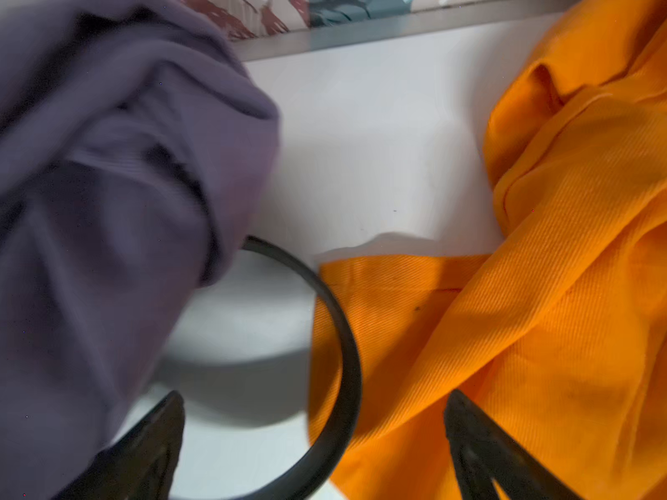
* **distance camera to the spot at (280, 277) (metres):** 0.18
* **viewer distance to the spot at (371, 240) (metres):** 0.19
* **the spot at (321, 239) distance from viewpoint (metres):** 0.19
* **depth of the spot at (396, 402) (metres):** 0.15
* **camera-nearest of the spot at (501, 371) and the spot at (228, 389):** spot at (501, 371)
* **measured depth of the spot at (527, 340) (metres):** 0.14
